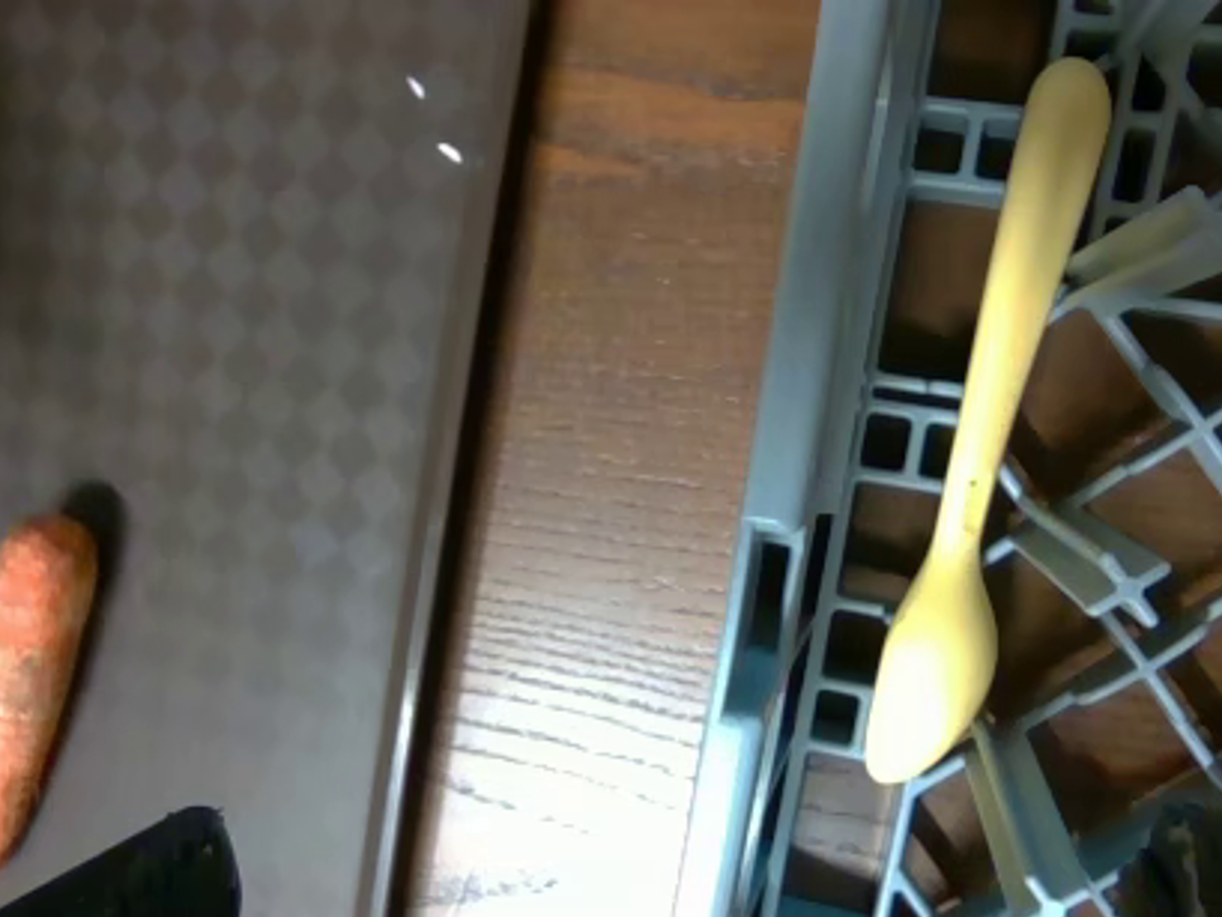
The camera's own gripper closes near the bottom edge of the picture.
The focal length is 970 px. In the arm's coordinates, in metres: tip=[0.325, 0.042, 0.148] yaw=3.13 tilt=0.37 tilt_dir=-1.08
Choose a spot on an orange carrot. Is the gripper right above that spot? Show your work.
Orange carrot: pixel (37, 586)
Going straight down, the gripper lands at: (738, 717)
Offset right in the picture ~ -0.200 m
Offset up in the picture ~ 0.002 m
Picture right, in the arm's axes = (cos(yaw), sin(yaw)) = (cos(3.13), sin(3.13)) = (-1.000, 0.012)
Picture up, in the arm's axes = (-sin(yaw), cos(yaw)) = (-0.012, -1.000)
Move = offset right * picture right + offset up * picture up = -0.200 * (-1.000, 0.012) + 0.002 * (-0.012, -1.000) = (0.200, -0.004) m
Goal = tip + move = (0.325, 0.042) + (0.200, -0.004) = (0.525, 0.038) m
Length of the move = sqrt(0.200**2 + (-0.004)**2) = 0.200 m
Lined up (within 0.02 m)? 0.200 >= 0.02, so no
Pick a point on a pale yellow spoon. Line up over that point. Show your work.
Pale yellow spoon: pixel (939, 646)
Going straight down, the gripper lands at: (738, 717)
Offset right in the picture ~ 0.036 m
Offset up in the picture ~ -0.001 m
Picture right, in the arm's axes = (cos(yaw), sin(yaw)) = (cos(3.13), sin(3.13)) = (-1.000, 0.012)
Picture up, in the arm's axes = (-sin(yaw), cos(yaw)) = (-0.012, -1.000)
Move = offset right * picture right + offset up * picture up = 0.036 * (-1.000, 0.012) + (-0.001) * (-0.012, -1.000) = (-0.036, 0.001) m
Goal = tip + move = (0.325, 0.042) + (-0.036, 0.001) = (0.289, 0.043) m
Length of the move = sqrt((-0.036)**2 + 0.001**2) = 0.036 m
Already lined up (within 0.02 m)? 0.036 >= 0.02, so no
